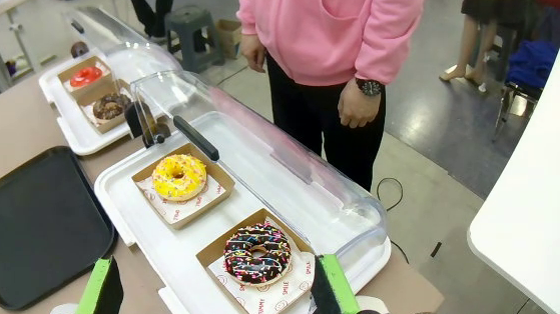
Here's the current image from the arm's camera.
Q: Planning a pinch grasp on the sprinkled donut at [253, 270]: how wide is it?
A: The estimated width of the sprinkled donut at [253, 270] is 3.7 inches.
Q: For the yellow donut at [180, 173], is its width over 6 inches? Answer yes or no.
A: no
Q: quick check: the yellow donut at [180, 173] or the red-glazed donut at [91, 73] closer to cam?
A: Weighing the yellow donut at [180, 173] against the red-glazed donut at [91, 73] for camera distance, the nearer is the yellow donut.
